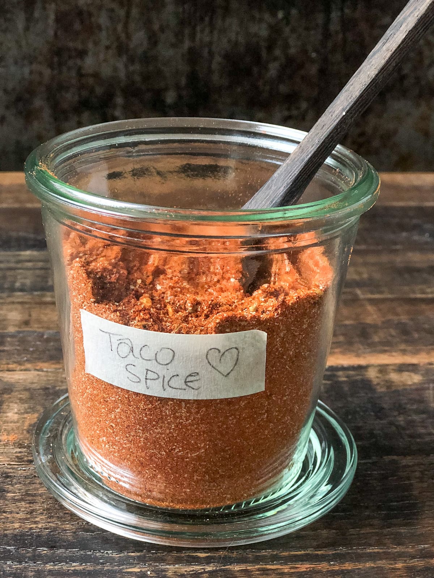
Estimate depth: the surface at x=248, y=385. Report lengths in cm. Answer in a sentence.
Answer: The image puts the surface at x=248, y=385 at a depth of 24.0 centimetres.
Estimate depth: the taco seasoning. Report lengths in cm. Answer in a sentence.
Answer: The image puts the taco seasoning at a depth of 24.3 centimetres.
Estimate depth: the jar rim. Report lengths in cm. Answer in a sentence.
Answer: The image puts the jar rim at a depth of 22.4 centimetres.
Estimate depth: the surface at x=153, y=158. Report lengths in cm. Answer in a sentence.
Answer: The image puts the surface at x=153, y=158 at a depth of 29.0 centimetres.
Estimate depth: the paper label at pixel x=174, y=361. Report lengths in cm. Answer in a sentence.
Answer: The image puts the paper label at pixel x=174, y=361 at a depth of 23.5 centimetres.
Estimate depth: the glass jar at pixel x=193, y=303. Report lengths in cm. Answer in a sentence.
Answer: The image puts the glass jar at pixel x=193, y=303 at a depth of 23.4 centimetres.
